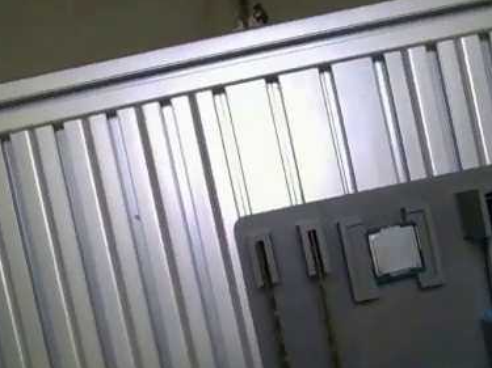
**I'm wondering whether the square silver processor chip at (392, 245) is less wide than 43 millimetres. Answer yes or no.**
yes

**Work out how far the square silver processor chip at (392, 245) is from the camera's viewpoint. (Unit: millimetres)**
359

